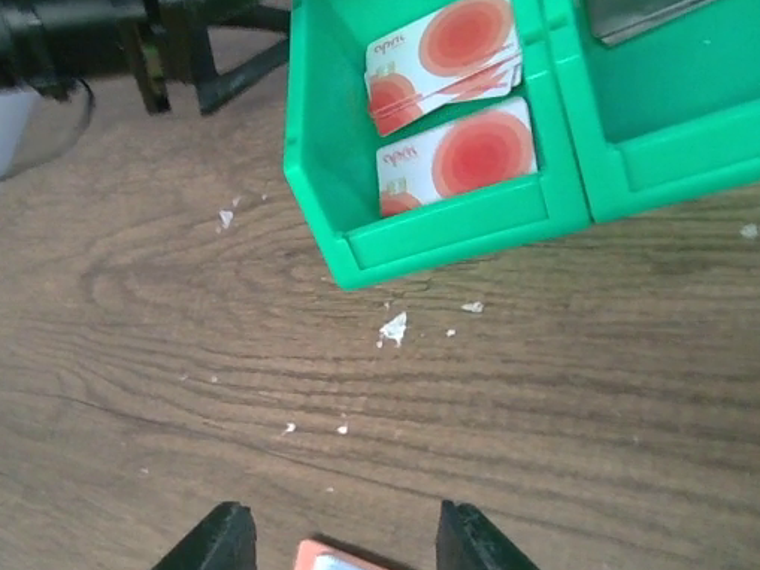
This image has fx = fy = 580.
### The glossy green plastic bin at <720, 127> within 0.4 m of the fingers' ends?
Yes.

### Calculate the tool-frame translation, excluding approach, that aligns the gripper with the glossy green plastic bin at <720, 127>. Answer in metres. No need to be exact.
Aligning the claw with the glossy green plastic bin at <720, 127> in the end effector's frame takes 0.13 m to the right and 0.05 m up.

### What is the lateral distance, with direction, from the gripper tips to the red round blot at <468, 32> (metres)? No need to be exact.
Measured sideways from the fingers, the position of the red round blot at <468, 32> is 0.07 m to the right.

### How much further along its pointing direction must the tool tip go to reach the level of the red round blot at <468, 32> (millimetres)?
The red round blot at <468, 32> lies ahead of the gripper tips, along the gripper axis, by 288 mm.

